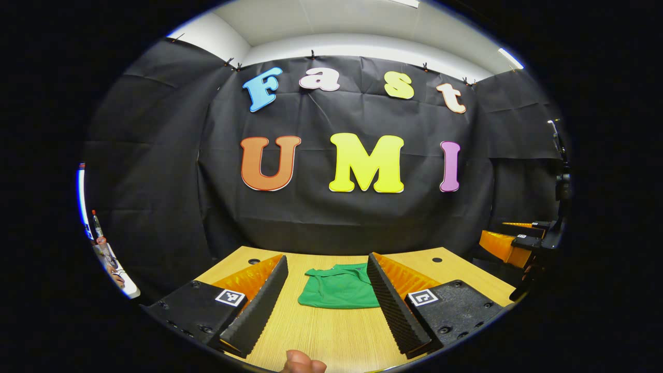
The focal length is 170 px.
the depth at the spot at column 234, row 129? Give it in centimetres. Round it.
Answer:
Depth: 73 centimetres.
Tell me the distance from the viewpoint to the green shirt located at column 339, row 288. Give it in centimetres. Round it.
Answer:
The green shirt located at column 339, row 288 sits about 42 centimetres away.
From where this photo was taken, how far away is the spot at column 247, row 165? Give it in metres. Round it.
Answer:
It's 0.72 metres away.
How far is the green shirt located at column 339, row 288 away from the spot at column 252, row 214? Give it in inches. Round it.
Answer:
About 21 inches.
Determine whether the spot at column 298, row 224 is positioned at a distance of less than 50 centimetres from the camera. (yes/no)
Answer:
no
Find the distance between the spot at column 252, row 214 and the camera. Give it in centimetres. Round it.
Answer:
71 centimetres from the camera.
